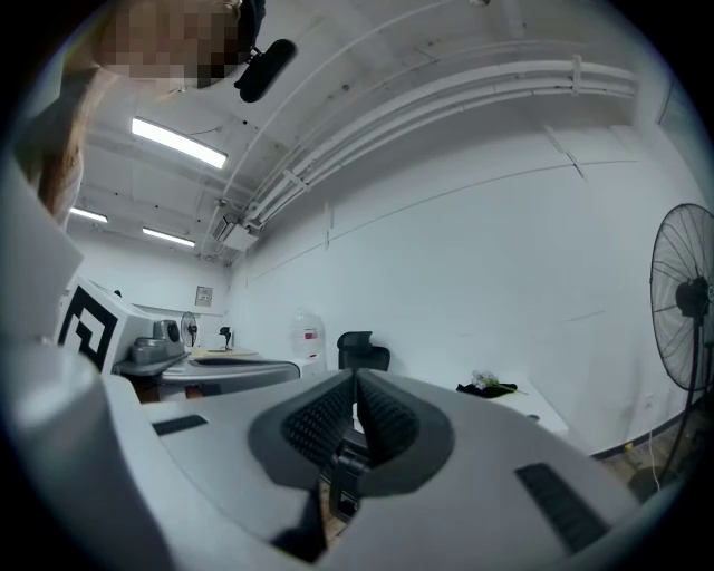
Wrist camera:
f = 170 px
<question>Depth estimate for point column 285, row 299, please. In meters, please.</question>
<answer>2.222</answer>
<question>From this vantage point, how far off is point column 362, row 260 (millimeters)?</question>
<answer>1575</answer>
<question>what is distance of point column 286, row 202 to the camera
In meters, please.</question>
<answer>2.030</answer>
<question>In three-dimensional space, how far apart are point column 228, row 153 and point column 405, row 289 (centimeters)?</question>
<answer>323.1</answer>
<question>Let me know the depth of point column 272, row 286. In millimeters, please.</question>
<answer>2505</answer>
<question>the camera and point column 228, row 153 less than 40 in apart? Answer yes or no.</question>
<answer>No.</answer>
